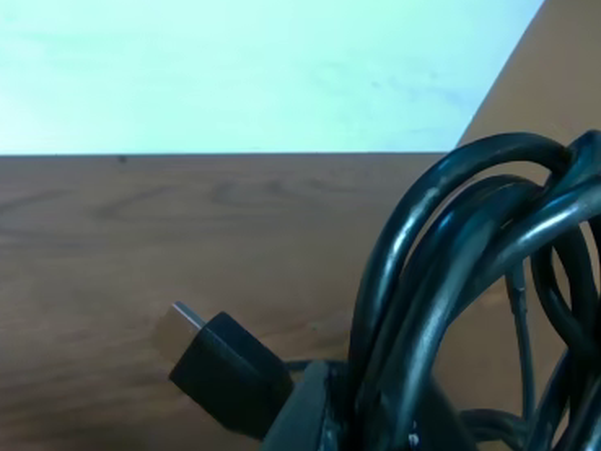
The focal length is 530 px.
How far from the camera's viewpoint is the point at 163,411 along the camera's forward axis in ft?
1.46

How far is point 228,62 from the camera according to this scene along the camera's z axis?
0.66 m

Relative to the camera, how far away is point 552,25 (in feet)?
2.79

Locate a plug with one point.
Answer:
(227,373)

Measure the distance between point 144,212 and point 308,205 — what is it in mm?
217

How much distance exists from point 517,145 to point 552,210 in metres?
0.02

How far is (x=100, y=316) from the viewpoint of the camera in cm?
49.4

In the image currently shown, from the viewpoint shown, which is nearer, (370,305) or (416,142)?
(370,305)

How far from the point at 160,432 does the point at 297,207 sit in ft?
1.17

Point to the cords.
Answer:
(533,288)

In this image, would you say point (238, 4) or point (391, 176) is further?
point (391, 176)

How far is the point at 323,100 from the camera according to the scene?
0.78 metres

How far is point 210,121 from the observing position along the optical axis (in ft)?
2.32

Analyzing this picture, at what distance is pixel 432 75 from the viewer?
85.8cm

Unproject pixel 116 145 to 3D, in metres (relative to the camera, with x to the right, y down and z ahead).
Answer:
(-0.217, -0.097, 0.666)

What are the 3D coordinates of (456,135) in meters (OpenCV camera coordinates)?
(0.310, -0.178, 1.012)

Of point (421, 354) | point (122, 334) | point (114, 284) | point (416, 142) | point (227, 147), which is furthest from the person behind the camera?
point (416, 142)

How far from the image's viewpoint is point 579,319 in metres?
0.11

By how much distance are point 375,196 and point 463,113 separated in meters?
0.30
